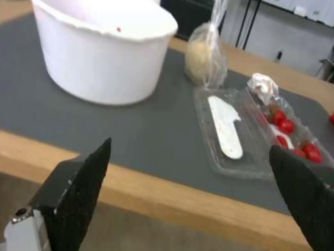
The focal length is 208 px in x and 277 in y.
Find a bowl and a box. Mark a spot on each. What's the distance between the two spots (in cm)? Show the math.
Bowl: pixel (102, 58), depth ≈ 25.7 cm
Box: pixel (241, 129), depth ≈ 36.8 cm
Offset across the image ≈ 21.9 cm
Depth offset = 36.8 - 25.7 = 11.1 cm
Total distance = √(offset across the image² + depth offset²) = √(21.9² + 11.1²) = 24.6 cm
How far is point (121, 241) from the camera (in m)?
1.016
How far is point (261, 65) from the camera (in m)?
0.701
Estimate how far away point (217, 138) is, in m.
0.338
